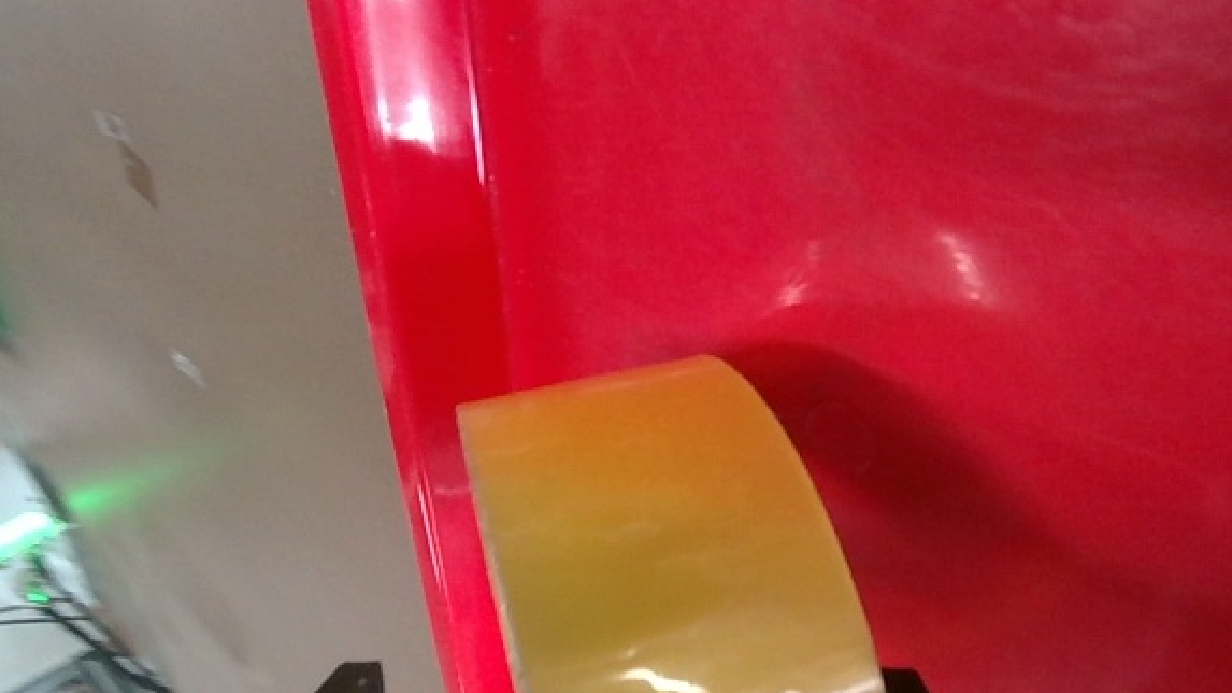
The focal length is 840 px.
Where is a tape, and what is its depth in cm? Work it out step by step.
Pixel: (699, 687)
Endpoints: (517, 681), (859, 604)
Apparent span = sqrt((859 - 517)^2 + (681 - 604)^2) = 351 px
Real span ≈ 5.1 cm
Distance from the camera = focal length * real span / apparent span = 840 * 5.1 / 351 = 12.2 cm
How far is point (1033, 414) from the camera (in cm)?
14.5
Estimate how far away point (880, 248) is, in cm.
15.2
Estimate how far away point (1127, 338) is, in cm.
13.0
